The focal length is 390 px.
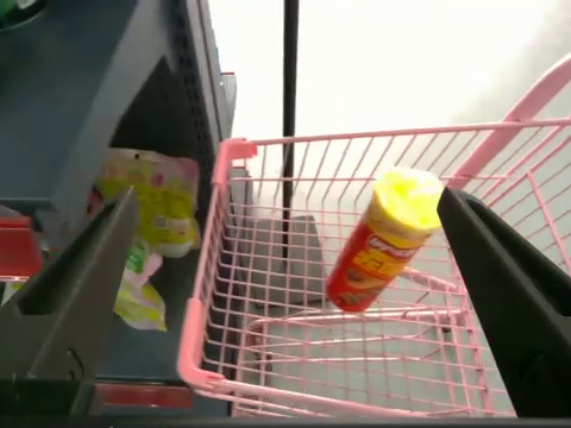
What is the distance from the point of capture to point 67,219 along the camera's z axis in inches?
6.84

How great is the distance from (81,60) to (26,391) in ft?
0.70

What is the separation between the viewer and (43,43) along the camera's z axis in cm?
22.3

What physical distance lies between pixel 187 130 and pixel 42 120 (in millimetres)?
271

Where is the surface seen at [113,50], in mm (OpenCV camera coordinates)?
(-104, -99, 226)

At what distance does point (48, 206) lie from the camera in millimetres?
162

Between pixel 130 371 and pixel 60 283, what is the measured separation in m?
0.43

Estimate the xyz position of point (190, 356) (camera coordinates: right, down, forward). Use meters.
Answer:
(-0.072, 0.109, 0.292)

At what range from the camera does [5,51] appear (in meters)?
0.22

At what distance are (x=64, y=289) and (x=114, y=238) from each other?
2.3 cm

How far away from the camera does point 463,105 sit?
1.53 metres

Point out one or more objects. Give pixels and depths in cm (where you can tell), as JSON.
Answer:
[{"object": "yellow-green pack", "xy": [157, 203], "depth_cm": 47.1}, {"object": "cart can", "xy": [383, 243], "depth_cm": 32.5}, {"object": "pink wire cart", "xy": [355, 138]}]

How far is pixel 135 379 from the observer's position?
44.4 centimetres

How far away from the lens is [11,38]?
0.739ft

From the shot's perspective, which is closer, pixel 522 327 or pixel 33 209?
pixel 522 327

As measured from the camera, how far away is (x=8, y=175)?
16.6 centimetres

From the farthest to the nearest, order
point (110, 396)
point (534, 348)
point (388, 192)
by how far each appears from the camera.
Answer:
point (110, 396)
point (388, 192)
point (534, 348)

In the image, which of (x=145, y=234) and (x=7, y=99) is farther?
(x=145, y=234)
